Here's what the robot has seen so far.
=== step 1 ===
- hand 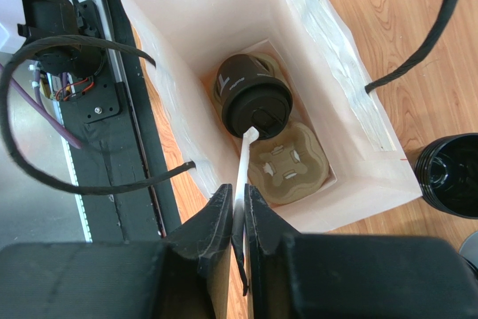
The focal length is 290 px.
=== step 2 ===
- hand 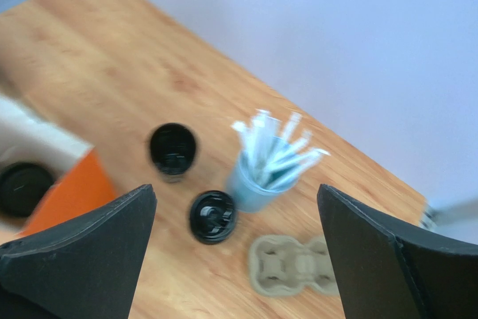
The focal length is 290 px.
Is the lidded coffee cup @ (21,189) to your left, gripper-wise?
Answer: yes
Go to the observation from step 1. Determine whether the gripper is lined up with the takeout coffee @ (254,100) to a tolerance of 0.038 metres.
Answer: no
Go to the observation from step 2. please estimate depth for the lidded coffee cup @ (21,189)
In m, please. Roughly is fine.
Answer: 0.43
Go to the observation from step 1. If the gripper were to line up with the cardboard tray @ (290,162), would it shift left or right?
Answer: right
